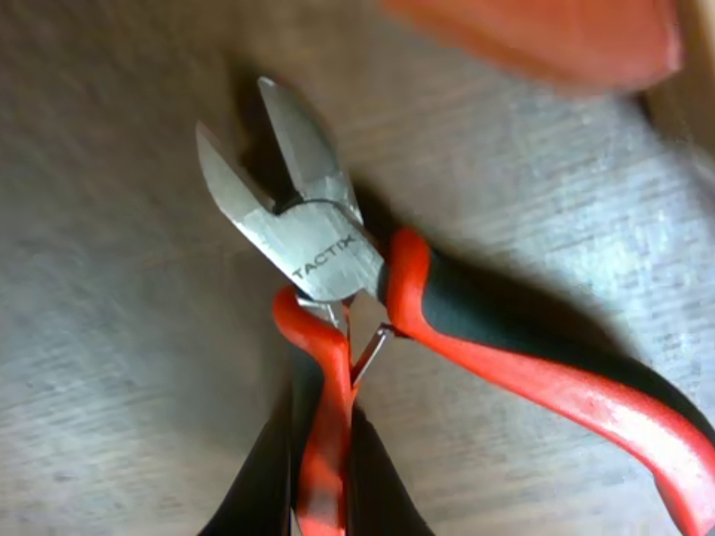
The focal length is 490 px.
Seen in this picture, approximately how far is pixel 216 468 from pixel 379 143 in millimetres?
76

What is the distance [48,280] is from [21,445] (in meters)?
0.044

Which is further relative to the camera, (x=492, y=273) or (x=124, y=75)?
(x=492, y=273)

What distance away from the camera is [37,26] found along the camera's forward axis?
0.056 m

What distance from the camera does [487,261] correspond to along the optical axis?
8.0cm

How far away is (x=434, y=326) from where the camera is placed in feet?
0.235

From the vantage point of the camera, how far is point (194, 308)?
0.263 ft

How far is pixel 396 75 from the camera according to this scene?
0.064 metres

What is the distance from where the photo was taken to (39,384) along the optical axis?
0.282 ft

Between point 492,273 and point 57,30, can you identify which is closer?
point 57,30

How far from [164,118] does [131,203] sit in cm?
1.4

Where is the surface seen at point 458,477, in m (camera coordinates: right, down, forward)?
(0.022, 0.046, 0.107)

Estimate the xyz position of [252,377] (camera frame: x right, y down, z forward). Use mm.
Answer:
(-20, 20, 89)

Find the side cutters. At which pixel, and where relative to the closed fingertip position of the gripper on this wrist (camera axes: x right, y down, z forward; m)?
[319,244], offset (0.003, -0.038, -0.026)

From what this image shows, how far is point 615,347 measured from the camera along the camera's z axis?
9.1 cm

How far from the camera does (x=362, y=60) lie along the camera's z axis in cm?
6.3
